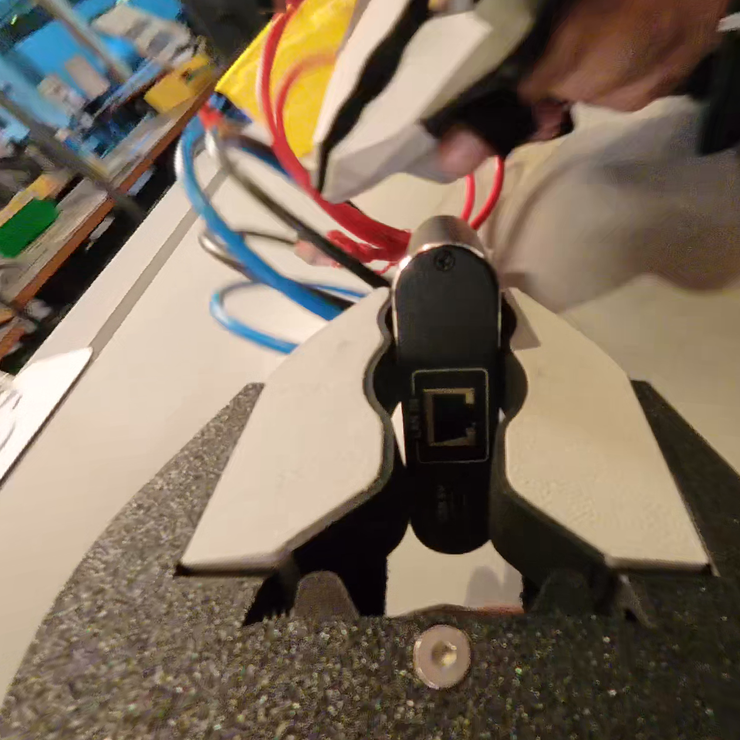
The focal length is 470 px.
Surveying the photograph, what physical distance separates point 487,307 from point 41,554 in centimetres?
38.2

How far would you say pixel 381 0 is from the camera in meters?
0.184

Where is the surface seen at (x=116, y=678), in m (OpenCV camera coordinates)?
(-0.026, 0.033, 0.059)

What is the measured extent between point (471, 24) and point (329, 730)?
198mm

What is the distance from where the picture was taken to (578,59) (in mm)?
171

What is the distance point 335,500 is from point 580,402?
4.7cm

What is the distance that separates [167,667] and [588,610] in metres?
0.048

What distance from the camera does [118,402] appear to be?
43.7 centimetres

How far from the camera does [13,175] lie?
3.500 meters

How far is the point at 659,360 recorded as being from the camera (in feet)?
0.556

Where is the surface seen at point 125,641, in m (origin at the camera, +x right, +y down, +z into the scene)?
(-0.027, 0.031, 0.062)

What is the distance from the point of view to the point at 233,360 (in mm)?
368

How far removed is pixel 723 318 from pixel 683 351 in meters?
0.021

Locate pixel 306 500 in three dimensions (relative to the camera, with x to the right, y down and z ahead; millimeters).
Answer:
(-8, 19, 74)

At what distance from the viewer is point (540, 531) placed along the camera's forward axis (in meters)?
0.066

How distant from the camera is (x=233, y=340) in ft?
1.272

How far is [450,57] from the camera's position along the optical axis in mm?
163
